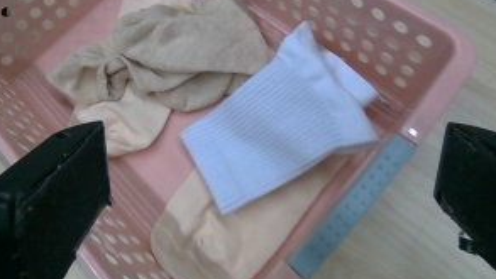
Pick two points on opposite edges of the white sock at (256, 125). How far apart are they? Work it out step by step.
Physical span ≈ 12.3 cm
Edge pixels: (193, 159), (357, 72)
Apparent span = sqrt((357 - 193)^2 + (159 - 72)^2) = 186 px
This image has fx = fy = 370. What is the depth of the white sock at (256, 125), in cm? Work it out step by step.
Distance from the camera = focal length * physical span / apparent span = 370 * 12.3 / 186 = 24.5 cm
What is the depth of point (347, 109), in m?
0.22
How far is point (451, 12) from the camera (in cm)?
28.6
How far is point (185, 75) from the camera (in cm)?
27.2
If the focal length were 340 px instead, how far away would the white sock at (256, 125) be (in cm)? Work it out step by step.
Distance from the camera = focal length * physical span / apparent span = 340 * 12.3 / 186 = 22.5 cm
